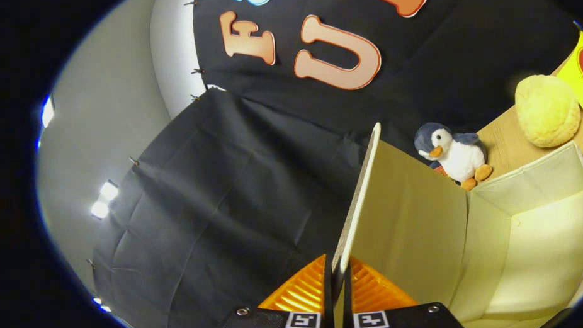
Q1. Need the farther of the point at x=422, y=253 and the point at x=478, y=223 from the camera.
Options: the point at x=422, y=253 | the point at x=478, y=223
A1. the point at x=478, y=223

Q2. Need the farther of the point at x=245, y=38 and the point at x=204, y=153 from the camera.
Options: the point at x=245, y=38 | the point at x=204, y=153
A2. the point at x=204, y=153

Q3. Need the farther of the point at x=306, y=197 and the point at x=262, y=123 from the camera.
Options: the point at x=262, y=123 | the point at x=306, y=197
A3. the point at x=262, y=123

